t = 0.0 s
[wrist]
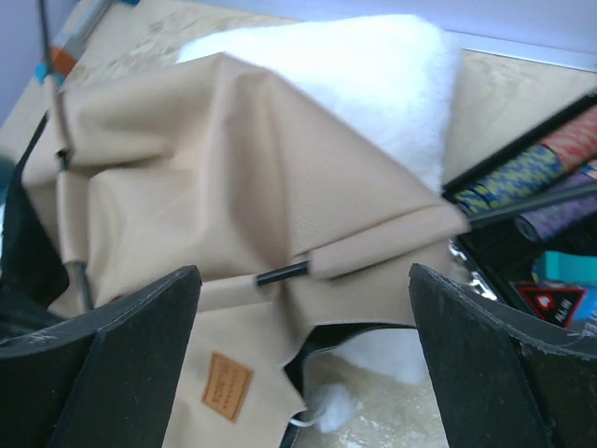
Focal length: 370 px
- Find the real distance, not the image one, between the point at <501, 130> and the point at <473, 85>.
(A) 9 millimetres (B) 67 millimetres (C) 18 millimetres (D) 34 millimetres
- B
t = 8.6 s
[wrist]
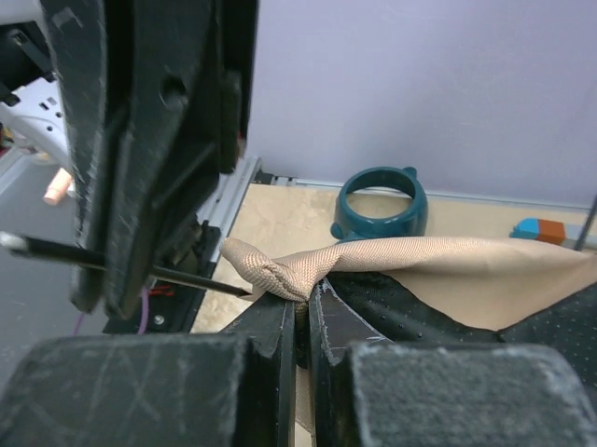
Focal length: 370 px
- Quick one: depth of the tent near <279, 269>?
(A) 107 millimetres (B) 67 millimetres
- A
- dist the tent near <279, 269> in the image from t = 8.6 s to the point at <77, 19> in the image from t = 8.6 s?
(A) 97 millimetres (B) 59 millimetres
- A
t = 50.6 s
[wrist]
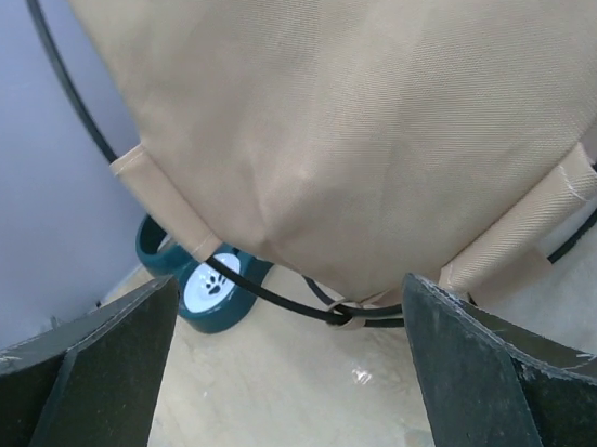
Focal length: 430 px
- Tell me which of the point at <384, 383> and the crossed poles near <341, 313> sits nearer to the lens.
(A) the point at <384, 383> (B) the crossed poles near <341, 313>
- B
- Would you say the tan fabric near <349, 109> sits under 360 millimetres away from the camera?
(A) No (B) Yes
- B
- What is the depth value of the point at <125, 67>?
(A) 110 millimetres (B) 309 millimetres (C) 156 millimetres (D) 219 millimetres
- D
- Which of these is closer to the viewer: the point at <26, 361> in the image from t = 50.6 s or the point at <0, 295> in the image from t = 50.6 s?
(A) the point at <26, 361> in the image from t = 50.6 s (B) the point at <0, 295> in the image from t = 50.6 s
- A
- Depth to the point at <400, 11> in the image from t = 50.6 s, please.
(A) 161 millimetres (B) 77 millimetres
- A
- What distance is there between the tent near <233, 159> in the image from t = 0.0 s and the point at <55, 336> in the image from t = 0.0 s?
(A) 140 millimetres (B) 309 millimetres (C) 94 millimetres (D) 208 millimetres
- A
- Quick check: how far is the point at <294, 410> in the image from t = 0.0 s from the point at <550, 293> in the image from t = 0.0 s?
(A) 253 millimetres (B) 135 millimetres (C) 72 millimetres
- A
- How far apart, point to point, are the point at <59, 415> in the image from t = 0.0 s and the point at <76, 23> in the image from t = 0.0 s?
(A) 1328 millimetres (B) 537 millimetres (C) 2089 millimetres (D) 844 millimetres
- D
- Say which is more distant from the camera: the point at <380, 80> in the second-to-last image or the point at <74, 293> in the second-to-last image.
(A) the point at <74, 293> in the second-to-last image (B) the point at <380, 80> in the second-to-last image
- B
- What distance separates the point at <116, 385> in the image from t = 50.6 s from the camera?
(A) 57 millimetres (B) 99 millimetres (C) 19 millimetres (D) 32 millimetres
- B
